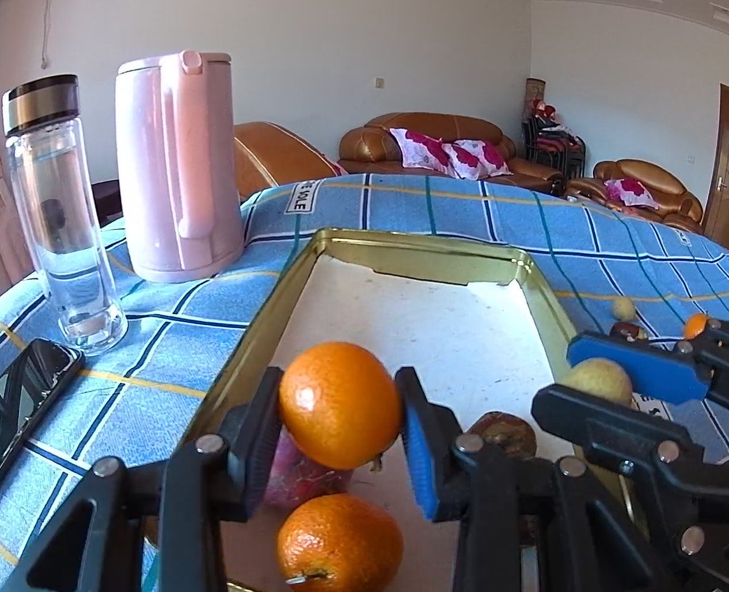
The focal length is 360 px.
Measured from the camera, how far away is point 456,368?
0.770 ft

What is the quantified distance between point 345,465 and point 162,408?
15.4cm

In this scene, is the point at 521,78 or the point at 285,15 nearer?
the point at 285,15

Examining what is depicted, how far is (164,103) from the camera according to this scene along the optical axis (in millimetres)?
225

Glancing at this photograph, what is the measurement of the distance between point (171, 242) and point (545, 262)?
40.5cm

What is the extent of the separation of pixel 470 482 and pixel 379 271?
0.895 ft

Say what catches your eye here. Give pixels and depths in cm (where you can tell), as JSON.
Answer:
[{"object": "pink kettle", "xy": [177, 165], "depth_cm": 23.4}, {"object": "phone", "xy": [7, 413]}, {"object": "blue checked tabletop", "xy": [465, 200], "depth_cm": 42.8}, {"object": "gold-rimmed tray", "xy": [540, 292], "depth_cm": 26.0}, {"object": "clear bottle", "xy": [59, 217]}, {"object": "reddish fruit", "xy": [307, 473], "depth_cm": 12.1}]

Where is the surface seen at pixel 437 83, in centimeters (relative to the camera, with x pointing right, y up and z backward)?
(73.0, 201.7, -288.0)

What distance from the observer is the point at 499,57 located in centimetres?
316.8

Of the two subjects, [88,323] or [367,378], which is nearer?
[367,378]

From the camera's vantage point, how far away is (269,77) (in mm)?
2071

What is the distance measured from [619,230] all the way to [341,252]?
1.323 ft

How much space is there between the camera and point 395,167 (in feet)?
7.546

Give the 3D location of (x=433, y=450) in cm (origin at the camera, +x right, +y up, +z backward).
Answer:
(1.7, -3.7, -7.8)

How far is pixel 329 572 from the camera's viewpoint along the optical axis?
0.089 metres

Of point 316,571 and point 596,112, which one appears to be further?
point 596,112

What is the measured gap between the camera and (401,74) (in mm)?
2635

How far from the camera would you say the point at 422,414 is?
9.2 centimetres
